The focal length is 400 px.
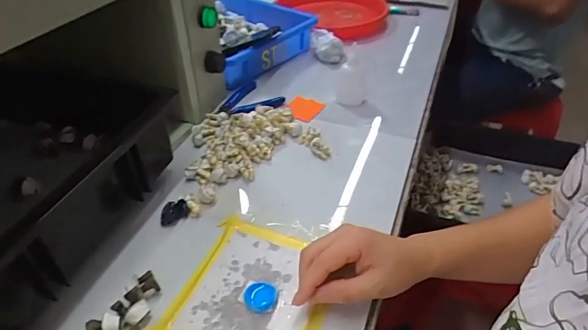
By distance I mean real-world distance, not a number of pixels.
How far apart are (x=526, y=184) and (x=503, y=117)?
0.372 metres

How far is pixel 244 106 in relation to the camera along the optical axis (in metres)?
0.617

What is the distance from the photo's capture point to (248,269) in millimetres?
398

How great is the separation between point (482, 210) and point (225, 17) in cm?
68.2

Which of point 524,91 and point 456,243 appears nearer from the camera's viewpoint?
point 456,243

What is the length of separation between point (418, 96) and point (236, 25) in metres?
0.416

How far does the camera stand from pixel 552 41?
1070mm

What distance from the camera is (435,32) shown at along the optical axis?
2.815 feet

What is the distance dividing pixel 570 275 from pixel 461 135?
3.028 feet

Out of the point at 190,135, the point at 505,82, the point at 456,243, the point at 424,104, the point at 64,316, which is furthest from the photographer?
the point at 505,82

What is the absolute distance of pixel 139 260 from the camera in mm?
440

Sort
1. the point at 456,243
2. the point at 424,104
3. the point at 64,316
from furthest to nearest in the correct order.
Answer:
the point at 424,104, the point at 64,316, the point at 456,243

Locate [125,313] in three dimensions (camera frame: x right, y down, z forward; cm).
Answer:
(-14.9, 13.1, 35.4)

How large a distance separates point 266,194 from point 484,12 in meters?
0.930

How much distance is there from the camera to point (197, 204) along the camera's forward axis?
1.511 feet

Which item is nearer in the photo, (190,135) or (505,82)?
(190,135)

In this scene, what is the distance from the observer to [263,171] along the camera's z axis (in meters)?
0.522

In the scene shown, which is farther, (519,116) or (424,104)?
(519,116)

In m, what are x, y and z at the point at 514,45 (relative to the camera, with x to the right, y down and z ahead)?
(0.605, -0.328, 1.100)

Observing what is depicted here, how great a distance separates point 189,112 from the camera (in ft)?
1.888

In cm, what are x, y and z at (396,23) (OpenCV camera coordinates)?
(22.4, -31.0, 87.8)

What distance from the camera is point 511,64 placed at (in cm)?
109.2

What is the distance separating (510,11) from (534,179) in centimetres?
47.4
